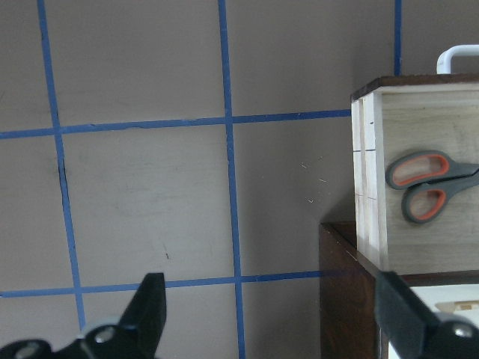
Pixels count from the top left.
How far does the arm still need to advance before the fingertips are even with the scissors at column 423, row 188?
9.5 in

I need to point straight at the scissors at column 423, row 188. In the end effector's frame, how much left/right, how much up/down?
7.7 in right, 0.9 in up

